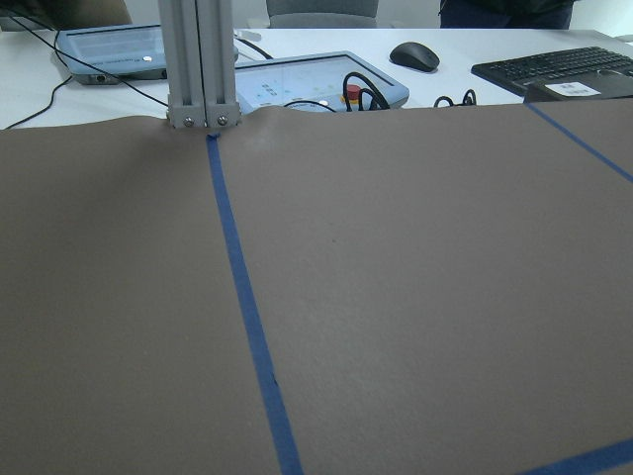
Query: What depth does the camera see the surface at (x=580, y=265) at (centimetres)? Reply in plain English.
Result: About 34.3 cm from the camera.
Query: Pick the farther one: the surface at (x=465, y=55) or the surface at (x=331, y=198). Reply in plain English.
Result: Probably the surface at (x=465, y=55).
Query: Depth of the surface at (x=341, y=451) from the viewer (centimetres)? Reply in plain English.
Result: Depth: 22.4 cm.
Query: Tell me the distance from the camera to the surface at (x=38, y=62). In centimetres, please. Reply in plain English.
Result: Depth: 82.6 cm.
